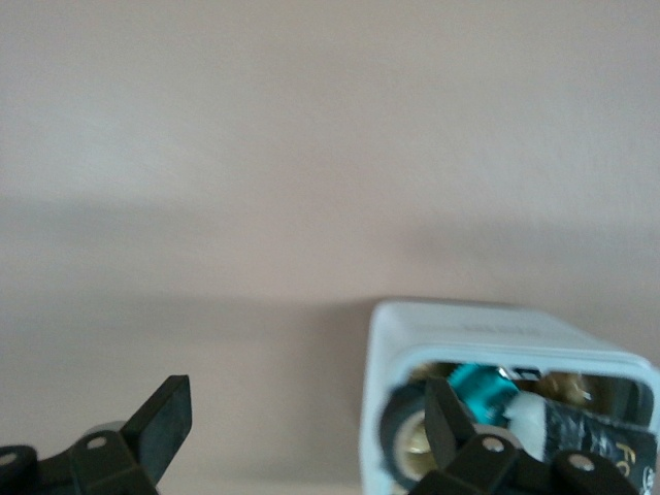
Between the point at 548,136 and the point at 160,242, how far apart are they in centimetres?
31.6

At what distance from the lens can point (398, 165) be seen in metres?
0.311

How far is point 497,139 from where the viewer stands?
0.309 metres

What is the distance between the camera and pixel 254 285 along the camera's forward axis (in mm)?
322

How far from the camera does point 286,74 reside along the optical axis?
30.0 centimetres

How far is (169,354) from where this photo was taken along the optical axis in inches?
12.96

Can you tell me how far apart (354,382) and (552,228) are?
20.4 cm

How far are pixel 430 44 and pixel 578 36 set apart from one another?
0.368 ft

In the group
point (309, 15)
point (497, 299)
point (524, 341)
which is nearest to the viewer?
point (524, 341)

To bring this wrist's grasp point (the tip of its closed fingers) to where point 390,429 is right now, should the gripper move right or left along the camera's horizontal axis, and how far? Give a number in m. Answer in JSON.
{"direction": "right", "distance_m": 0.040}

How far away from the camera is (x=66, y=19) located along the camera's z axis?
0.292m

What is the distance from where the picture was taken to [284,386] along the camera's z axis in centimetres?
33.4

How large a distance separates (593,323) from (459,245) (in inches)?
5.24

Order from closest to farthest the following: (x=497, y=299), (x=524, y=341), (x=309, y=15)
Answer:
1. (x=524, y=341)
2. (x=309, y=15)
3. (x=497, y=299)

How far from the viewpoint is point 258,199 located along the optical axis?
0.313 metres

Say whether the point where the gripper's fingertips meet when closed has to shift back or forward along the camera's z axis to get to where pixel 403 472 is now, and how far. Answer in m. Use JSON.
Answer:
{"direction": "forward", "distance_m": 0.040}

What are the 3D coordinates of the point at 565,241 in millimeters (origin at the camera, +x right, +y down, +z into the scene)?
(188, -8, 321)

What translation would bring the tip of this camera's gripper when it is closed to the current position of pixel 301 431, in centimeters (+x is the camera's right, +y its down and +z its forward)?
(-1.7, 9.1, 17.6)

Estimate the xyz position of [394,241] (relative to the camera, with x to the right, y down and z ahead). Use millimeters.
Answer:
(49, -8, 319)

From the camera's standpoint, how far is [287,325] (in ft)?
1.074

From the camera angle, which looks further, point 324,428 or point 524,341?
point 324,428

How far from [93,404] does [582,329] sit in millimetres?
415

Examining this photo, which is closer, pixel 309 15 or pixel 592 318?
pixel 309 15

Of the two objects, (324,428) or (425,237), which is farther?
(324,428)

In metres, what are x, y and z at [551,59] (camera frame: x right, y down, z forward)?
(0.166, -0.147, 0.302)

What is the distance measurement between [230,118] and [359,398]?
24.9cm

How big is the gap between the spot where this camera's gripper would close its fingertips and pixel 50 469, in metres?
0.088
